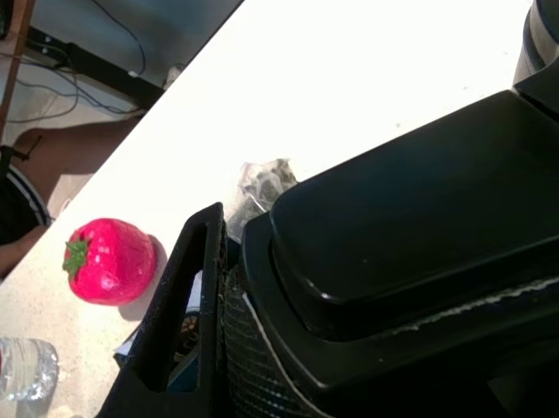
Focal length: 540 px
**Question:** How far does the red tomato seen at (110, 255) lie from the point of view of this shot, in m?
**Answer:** Roughly 0.445 meters

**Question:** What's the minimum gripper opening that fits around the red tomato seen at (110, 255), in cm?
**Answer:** Roughly 7.8 centimeters

